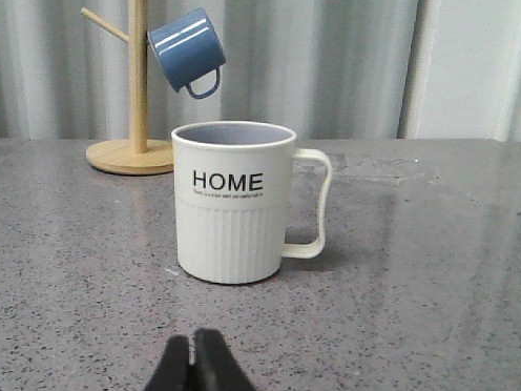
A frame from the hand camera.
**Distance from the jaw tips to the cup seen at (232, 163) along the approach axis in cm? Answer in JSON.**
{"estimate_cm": 20.9}

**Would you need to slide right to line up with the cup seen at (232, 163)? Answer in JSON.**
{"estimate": true}

